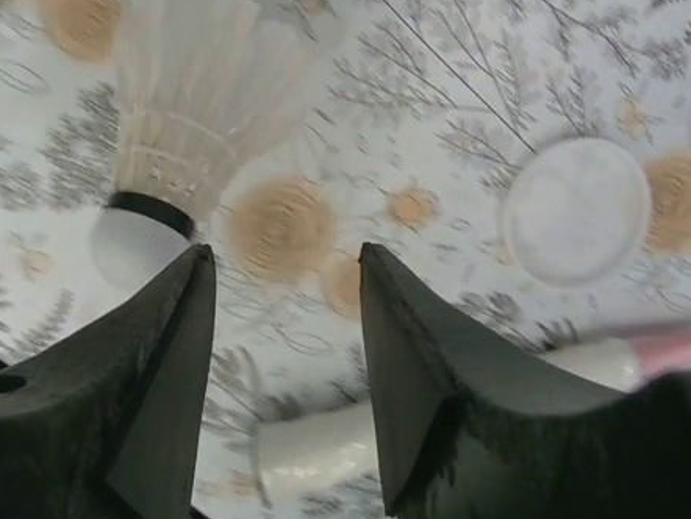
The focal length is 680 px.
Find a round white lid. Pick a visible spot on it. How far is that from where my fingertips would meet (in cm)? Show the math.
Where the fingertips would meet: at (285, 256), depth ≈ 14.9 cm
Round white lid: at (579, 196), depth ≈ 28.4 cm
Ahead = object depth - fingertip depth = 28.4 - 14.9 = 13.5 cm
Right of the fingertips ≈ 12.3 cm
Down from the fingertips ≈ -0.9 cm
Straight-line distance = sqrt(ahead^2 + right^2 + down^2) = sqrt(13.5^2 + 12.3^2 + (-0.9)^2) = 18.3 cm
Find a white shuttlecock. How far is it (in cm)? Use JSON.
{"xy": [243, 111], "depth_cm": 20.7}
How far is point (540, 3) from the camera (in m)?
0.265
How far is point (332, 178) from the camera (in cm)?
26.4
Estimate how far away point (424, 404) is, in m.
0.073
